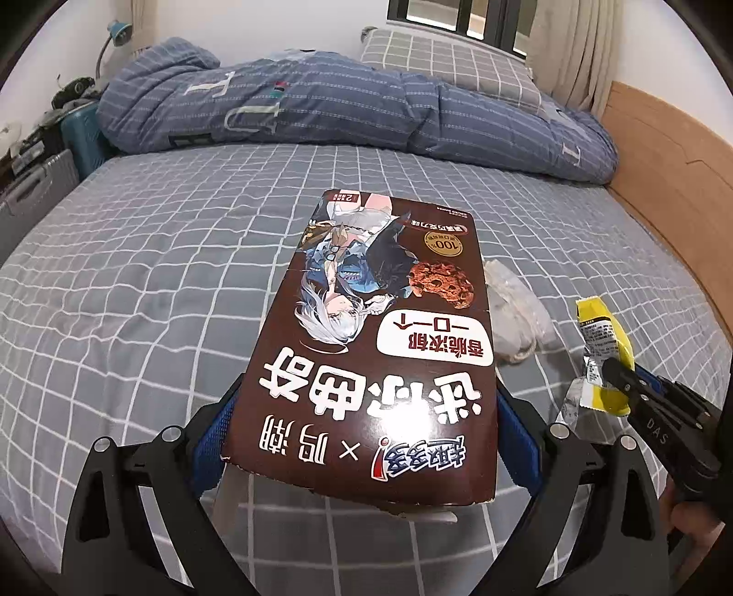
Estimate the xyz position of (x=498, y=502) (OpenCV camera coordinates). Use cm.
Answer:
(8.9, 13.2, 13.4)

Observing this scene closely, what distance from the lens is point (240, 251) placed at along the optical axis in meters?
0.288

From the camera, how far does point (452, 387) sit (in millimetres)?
89

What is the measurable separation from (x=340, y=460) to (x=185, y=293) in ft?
0.773

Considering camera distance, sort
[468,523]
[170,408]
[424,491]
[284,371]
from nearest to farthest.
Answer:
[424,491] < [284,371] < [468,523] < [170,408]

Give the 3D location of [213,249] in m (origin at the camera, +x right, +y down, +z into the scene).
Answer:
(-0.171, -0.059, 0.285)

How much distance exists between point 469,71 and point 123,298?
39.59 inches

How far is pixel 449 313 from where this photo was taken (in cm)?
10.6

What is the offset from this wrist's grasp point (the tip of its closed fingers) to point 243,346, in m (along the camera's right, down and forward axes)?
(-0.094, 0.001, 0.075)

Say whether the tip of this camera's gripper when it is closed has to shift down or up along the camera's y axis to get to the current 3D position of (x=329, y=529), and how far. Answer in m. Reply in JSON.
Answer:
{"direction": "down", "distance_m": 0.098}

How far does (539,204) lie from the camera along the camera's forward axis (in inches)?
21.50

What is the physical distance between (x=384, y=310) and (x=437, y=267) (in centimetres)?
3.4

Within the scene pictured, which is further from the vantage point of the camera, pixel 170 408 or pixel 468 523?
pixel 170 408

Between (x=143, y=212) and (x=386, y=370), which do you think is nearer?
(x=386, y=370)

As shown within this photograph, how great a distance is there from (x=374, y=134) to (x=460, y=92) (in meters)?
0.275

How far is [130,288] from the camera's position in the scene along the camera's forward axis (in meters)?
0.227

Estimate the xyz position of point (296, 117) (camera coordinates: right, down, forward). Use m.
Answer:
(-0.160, -0.438, 0.558)

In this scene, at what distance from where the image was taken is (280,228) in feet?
1.081

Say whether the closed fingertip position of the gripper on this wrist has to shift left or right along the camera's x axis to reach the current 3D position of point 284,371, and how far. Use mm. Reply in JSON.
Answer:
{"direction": "left", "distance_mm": 26}

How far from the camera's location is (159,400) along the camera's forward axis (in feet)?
0.509

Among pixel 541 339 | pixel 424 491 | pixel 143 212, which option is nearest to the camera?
pixel 424 491

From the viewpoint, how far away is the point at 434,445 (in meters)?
0.077

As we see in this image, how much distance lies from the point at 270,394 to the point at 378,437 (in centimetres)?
3.7

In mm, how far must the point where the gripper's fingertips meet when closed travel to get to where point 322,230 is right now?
72

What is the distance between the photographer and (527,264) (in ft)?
1.112

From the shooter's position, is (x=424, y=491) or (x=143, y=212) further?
(x=143, y=212)

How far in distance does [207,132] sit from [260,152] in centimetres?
19.8
